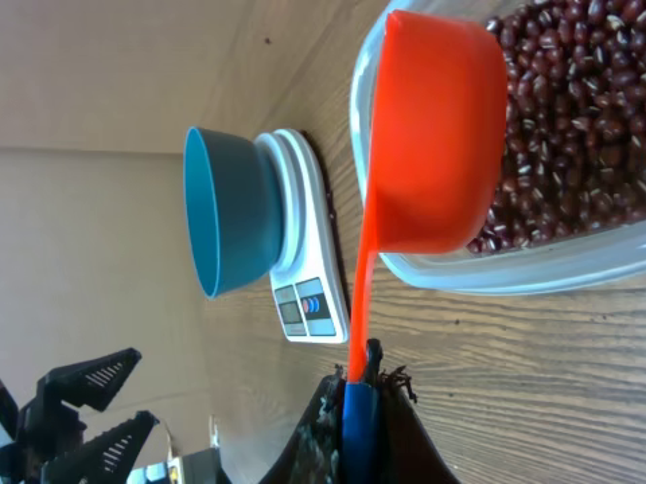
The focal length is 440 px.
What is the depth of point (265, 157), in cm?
40.9
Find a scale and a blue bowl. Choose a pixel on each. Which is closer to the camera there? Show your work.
Scale: at (303, 274), depth ≈ 42.4 cm
Blue bowl: at (234, 214), depth ≈ 36.6 cm
Comparison: 36.6 < 42.4
Closer to the camera: blue bowl
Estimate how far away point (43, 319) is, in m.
0.950
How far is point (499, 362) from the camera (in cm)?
24.4
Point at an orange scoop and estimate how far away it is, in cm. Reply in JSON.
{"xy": [440, 92], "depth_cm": 9.6}
